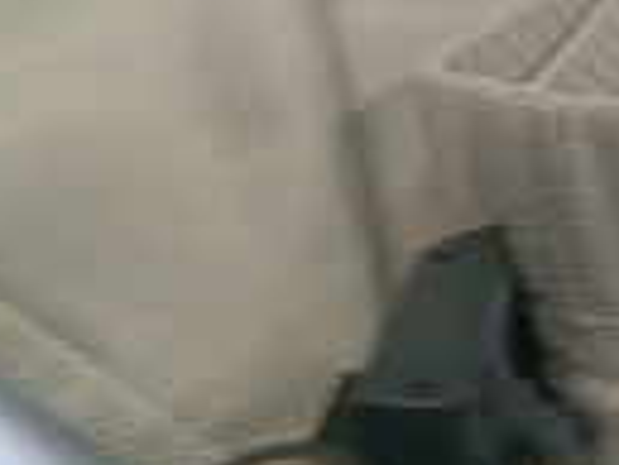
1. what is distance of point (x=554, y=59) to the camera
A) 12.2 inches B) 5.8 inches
B)
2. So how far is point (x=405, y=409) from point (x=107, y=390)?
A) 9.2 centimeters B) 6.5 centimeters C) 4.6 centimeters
B)
